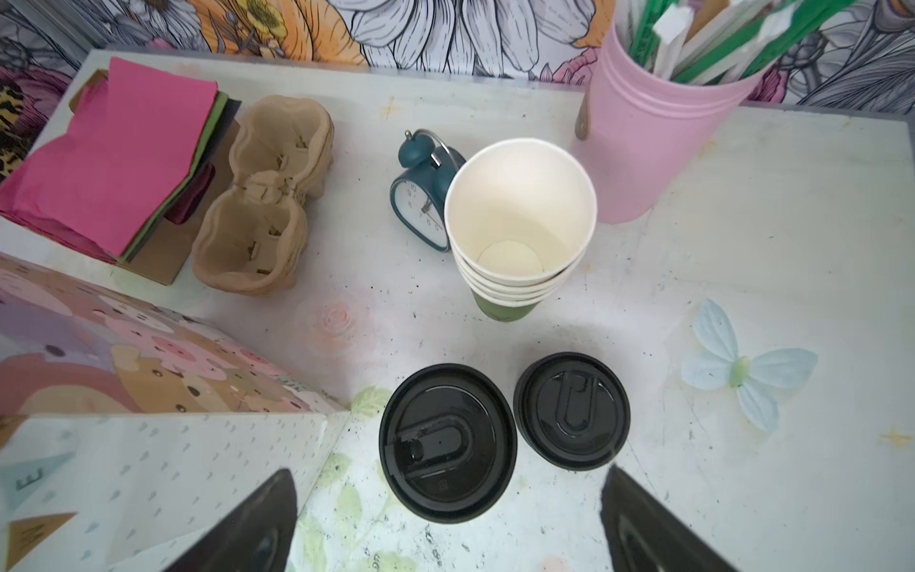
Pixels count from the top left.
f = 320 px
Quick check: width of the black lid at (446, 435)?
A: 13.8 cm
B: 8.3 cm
B: 8.3 cm
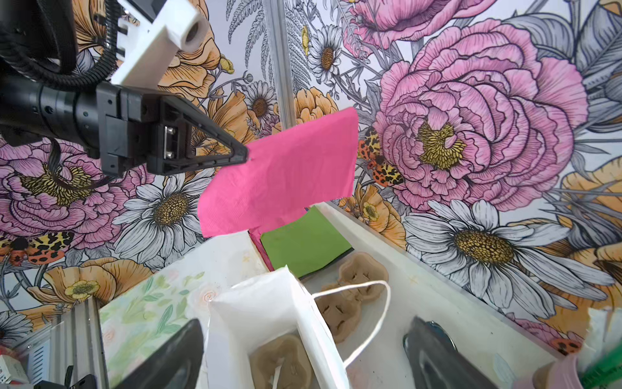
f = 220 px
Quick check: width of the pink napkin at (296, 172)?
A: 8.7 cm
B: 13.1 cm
A: 8.7 cm
